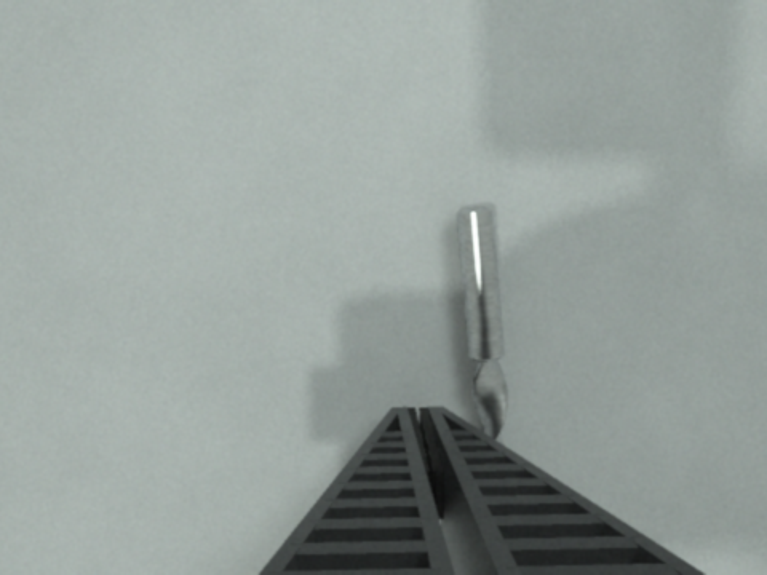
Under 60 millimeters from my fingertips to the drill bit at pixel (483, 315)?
yes
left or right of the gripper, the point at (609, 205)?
right
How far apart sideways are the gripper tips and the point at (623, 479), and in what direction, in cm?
right: 4.5 centimeters
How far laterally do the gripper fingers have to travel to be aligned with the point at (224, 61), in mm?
left: 37 millimeters
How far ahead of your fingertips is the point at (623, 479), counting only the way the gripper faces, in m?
0.006 meters
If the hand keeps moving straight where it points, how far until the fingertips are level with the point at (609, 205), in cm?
0.8 centimeters
